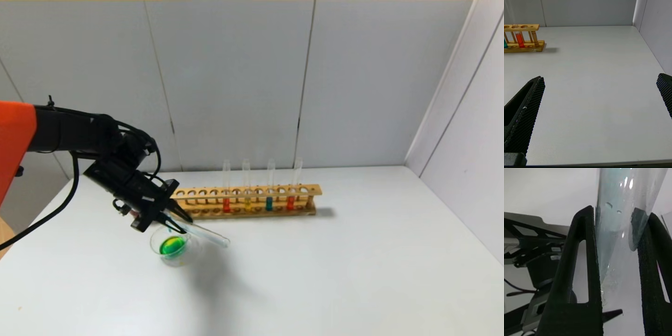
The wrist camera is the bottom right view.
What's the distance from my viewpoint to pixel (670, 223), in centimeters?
That's 80.7 cm.

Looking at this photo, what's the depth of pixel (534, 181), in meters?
Estimated at 0.339 m.

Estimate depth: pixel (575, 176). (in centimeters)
Approximately 36.3 cm.

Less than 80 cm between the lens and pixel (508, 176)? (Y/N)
Y

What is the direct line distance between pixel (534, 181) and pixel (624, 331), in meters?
Around 0.657 m, point to point.

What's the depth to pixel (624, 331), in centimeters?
Maybe 88.0 cm.

